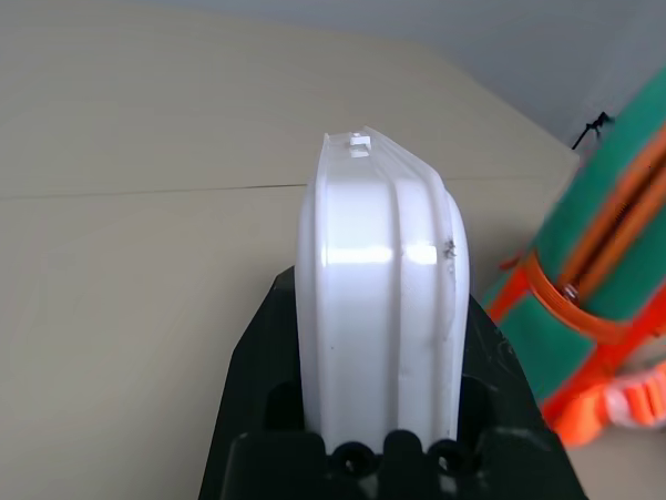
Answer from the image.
[request] Need depth of the case at pixel x=380, y=289 from the camera. Give it in cm. Roughly is fine.
[reply] 7 cm.
[request] Looking at this photo, what's the depth of the surface at x=268, y=456, in cm? Roughly is fine.
[reply] The camera is 6 cm from the surface at x=268, y=456.
[request] Work out how far the surface at x=386, y=393 is from the surface at x=415, y=225. Give it in cm. Roughly is fine.
[reply] I get 3 cm.
[request] distance the surface at x=247, y=371 and the case at pixel x=380, y=289
Give it in cm. Roughly is fine.
[reply] That's roughly 3 cm.
